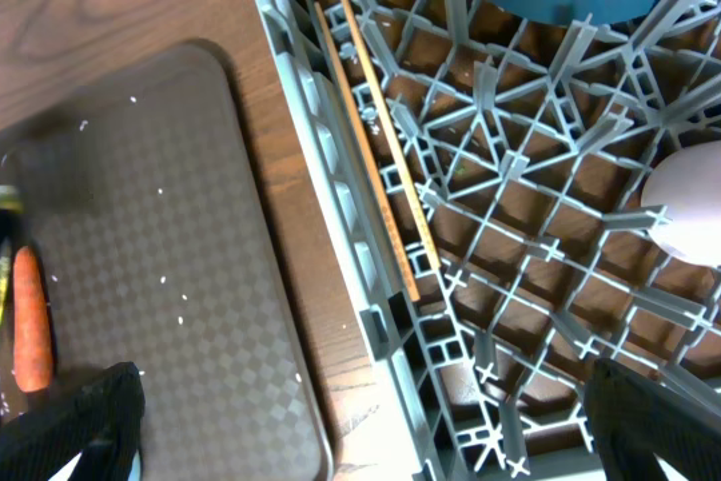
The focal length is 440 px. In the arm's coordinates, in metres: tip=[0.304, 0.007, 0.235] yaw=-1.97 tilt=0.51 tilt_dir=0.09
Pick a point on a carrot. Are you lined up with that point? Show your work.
Carrot: at (32, 338)
Where the gripper would land: (447, 291)
Error right in the image ≈ -0.386 m
Error up in the image ≈ -0.057 m
Image right, in the arm's axes = (cos(yaw), sin(yaw)) = (cos(-1.97), sin(-1.97)) = (-0.389, -0.921)
Image up, in the arm's axes = (-sin(yaw), cos(yaw)) = (0.921, -0.389)
Move = error right · image right + error up · image up = -0.386 · (-0.389, -0.921) + (-0.057) · (0.921, -0.389) = (0.098, 0.378) m
Goal = tip + move = (0.304, 0.007) + (0.098, 0.378) = (0.402, 0.385) m
Distance to move = √(0.098² + 0.378²) = 0.390 m
Lined up (within 0.02 m)? 0.390 ≥ 0.02, so no
